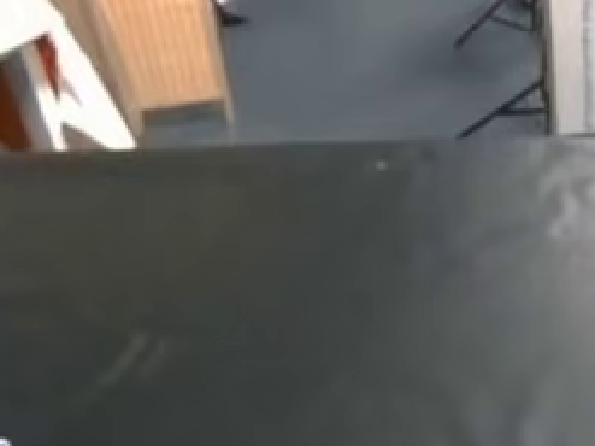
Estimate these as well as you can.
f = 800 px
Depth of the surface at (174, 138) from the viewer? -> 280.7 centimetres
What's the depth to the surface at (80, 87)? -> 136.8 centimetres
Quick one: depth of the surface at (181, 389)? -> 40.2 centimetres
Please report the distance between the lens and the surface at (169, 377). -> 41.1 centimetres
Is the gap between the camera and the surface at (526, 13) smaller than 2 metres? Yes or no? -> No
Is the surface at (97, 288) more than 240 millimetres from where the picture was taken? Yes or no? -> Yes
